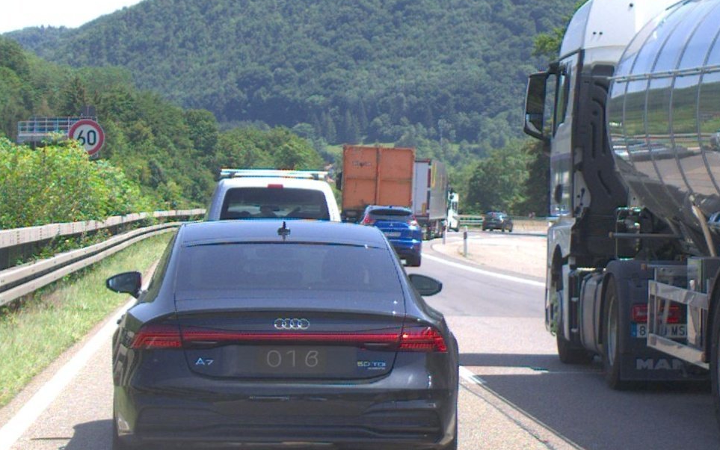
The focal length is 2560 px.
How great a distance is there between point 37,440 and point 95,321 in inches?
507

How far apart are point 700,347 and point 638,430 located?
4.90 feet

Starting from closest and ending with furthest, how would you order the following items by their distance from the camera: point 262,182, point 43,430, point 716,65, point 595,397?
point 43,430 < point 716,65 < point 595,397 < point 262,182

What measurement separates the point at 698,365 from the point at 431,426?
8.01 m

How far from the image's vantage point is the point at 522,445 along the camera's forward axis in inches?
625

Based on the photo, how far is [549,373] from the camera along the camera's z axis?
22.7 m

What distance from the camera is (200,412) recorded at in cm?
1286

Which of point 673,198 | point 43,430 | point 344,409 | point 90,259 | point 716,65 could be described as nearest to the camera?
point 344,409

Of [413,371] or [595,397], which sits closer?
[413,371]

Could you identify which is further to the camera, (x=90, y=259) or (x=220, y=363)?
(x=90, y=259)

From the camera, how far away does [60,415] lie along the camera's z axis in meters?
17.5

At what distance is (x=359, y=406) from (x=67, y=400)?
21.0 feet

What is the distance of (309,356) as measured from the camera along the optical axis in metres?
12.9

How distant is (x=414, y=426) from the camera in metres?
12.7

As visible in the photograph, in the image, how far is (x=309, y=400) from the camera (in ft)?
41.1

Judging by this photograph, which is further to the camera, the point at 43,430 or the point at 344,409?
the point at 43,430

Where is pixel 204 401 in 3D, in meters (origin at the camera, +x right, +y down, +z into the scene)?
(-0.77, 0.87, 12.70)

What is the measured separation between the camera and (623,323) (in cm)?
2211

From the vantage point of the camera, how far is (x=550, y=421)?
17.7 metres

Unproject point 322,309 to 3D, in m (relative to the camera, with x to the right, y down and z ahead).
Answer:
(-0.19, 0.42, 12.84)

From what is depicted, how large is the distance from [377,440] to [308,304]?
0.76 meters

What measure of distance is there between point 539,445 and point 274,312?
3524mm

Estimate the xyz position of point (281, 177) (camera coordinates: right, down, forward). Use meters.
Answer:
(-0.85, -0.51, 27.71)
